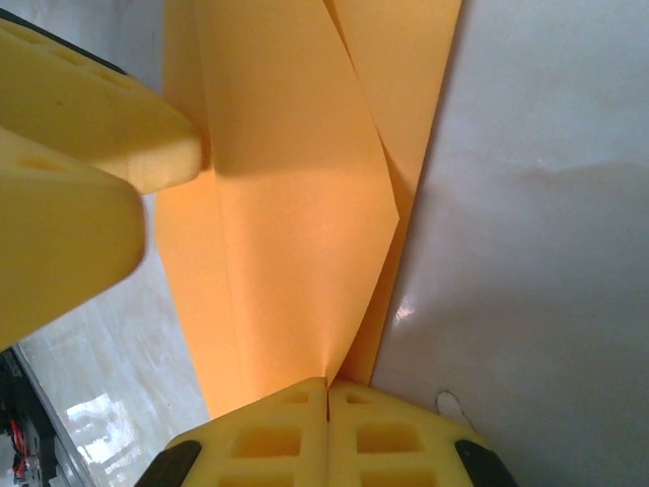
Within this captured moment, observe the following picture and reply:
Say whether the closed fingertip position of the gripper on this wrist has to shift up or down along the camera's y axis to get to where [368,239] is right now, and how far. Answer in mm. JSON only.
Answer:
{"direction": "up", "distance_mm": 37}

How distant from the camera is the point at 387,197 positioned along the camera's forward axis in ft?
0.24

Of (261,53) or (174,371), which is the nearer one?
(261,53)

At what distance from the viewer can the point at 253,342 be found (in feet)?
0.34

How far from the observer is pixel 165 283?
0.471 ft

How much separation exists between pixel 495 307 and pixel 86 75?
0.329 feet

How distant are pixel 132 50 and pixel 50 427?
30.8 cm

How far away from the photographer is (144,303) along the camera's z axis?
15.8 cm

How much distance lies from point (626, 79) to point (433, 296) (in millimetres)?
42

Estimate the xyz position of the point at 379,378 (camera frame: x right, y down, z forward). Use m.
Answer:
(0.012, 0.028, 0.084)

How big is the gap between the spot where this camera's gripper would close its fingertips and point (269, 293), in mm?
28

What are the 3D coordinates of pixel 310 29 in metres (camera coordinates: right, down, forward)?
(-0.003, -0.043, 0.078)

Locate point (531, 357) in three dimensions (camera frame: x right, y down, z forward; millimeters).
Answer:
(33, 17, 63)

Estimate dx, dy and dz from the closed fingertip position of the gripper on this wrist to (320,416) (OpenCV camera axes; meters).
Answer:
(-0.001, -0.005, -0.022)

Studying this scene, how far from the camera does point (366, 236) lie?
0.08 m

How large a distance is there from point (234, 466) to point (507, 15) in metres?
0.08

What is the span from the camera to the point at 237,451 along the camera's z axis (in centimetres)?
6.6

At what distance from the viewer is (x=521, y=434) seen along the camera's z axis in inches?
2.60

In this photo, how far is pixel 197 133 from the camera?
10.8 centimetres

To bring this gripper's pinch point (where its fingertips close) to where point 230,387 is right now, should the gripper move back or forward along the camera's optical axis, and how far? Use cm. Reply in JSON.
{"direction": "forward", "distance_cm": 2.8}

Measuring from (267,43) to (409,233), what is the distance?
52mm

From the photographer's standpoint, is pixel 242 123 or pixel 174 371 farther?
pixel 174 371

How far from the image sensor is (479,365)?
6.9cm

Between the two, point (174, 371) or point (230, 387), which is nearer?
point (230, 387)

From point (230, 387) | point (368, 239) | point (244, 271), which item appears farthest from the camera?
point (230, 387)

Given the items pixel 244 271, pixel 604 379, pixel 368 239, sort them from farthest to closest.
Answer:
1. pixel 244 271
2. pixel 368 239
3. pixel 604 379
